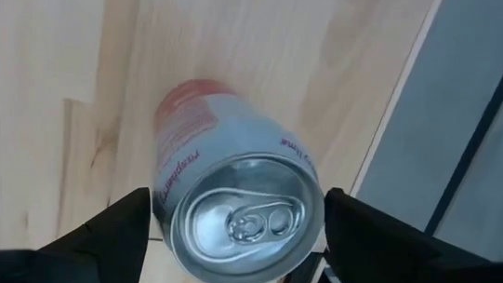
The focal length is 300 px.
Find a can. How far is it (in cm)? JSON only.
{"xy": [239, 195], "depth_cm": 11.4}
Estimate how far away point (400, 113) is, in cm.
117.8
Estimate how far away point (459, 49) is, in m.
1.135
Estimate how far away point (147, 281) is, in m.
0.307
